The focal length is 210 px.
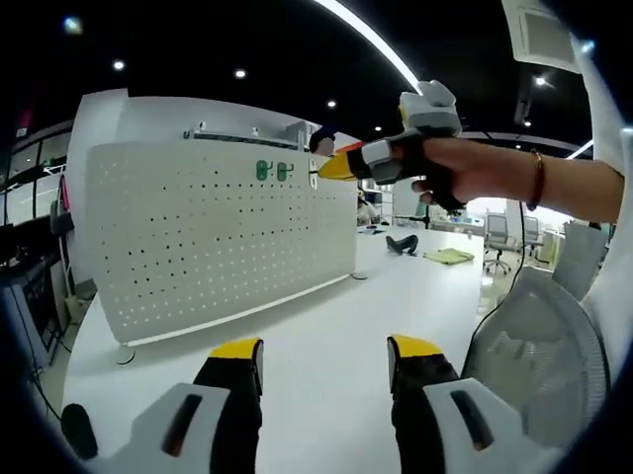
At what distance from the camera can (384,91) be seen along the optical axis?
108.77 inches

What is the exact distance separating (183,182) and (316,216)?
0.34 metres

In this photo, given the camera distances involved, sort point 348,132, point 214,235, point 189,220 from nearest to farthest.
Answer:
point 189,220, point 214,235, point 348,132

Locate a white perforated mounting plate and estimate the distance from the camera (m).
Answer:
(219, 237), 0.371 m

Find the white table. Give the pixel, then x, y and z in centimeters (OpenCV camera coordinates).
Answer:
[327,296], at (1.7, 14.5, 54.0)

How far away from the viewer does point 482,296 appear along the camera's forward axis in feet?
6.18

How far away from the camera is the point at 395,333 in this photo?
366 millimetres

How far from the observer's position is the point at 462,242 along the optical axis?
1276mm

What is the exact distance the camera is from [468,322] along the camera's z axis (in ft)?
1.18

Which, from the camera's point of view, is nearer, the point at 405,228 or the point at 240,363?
the point at 240,363

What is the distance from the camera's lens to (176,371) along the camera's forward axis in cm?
22.3

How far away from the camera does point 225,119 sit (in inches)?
93.73

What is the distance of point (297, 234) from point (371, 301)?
25.3 cm

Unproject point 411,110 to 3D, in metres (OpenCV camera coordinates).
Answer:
(0.101, -0.147, 0.184)

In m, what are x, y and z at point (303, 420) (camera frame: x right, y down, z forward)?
(-0.022, 0.214, 0.182)

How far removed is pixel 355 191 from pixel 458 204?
18.73 inches

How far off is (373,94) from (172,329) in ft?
12.92

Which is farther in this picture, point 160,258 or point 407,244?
point 407,244

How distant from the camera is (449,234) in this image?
1.62 metres
